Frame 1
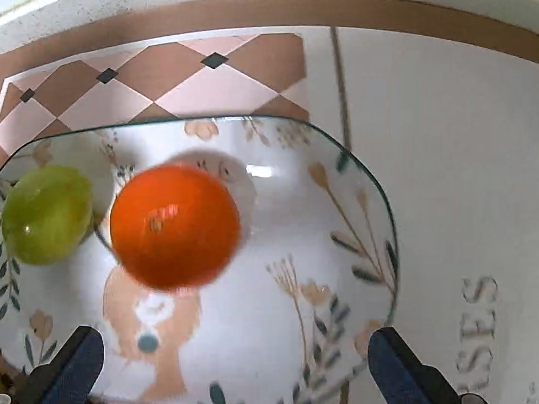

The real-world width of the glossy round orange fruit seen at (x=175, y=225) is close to 6.2 centimetres.
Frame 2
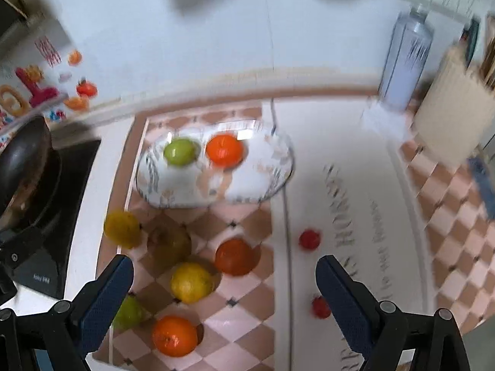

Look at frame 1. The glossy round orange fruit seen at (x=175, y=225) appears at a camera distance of 14.3 centimetres.
